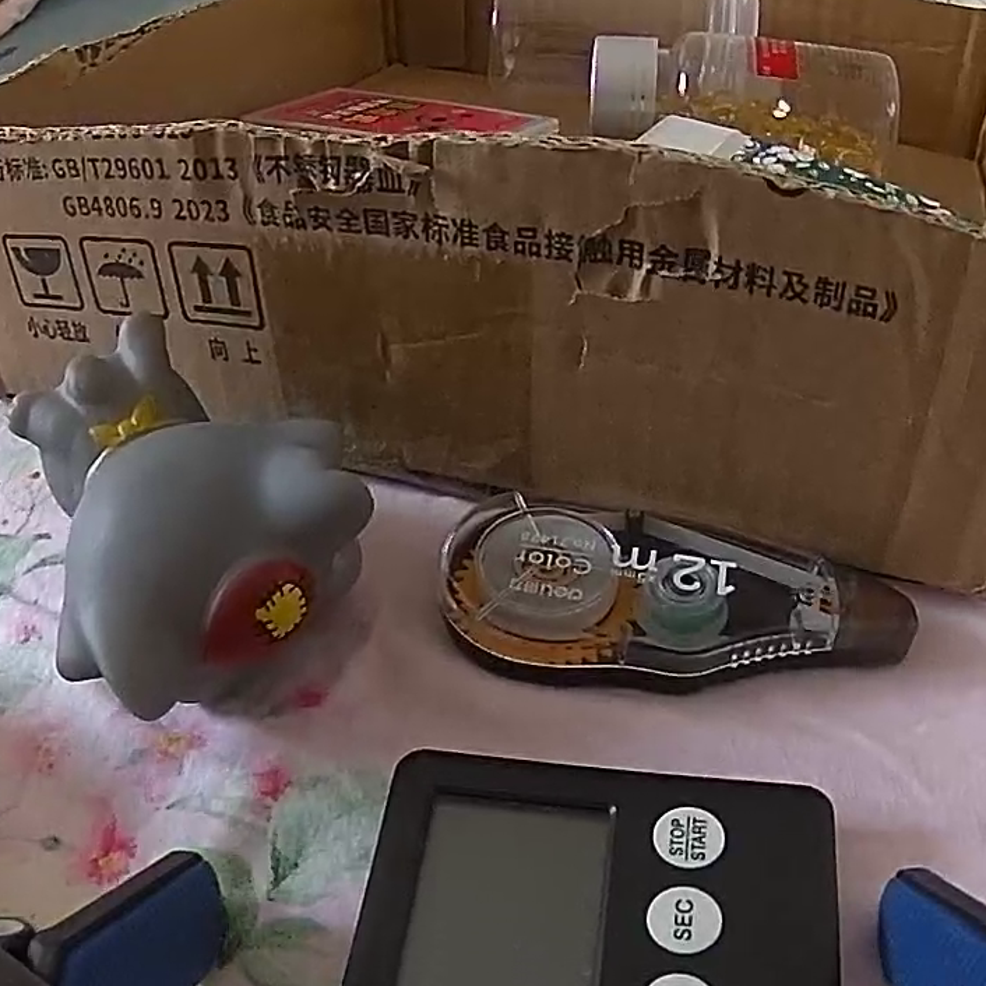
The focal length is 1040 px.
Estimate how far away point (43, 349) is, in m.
0.22
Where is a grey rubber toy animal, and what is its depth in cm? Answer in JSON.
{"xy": [211, 538], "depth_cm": 15.3}
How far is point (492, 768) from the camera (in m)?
0.16
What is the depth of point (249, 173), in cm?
17.1
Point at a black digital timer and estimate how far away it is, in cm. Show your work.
Pixel: (553, 929)
Edge pixels: (361, 908), (838, 953)
Size in pixels = sqrt((838 - 361)**2 + (953 - 908)**2) = 479 px
Actual size ~ 6.8 cm
Depth = focal length * actual size / size in pixels = 1040 * 6.8 / 479 = 14.8 cm
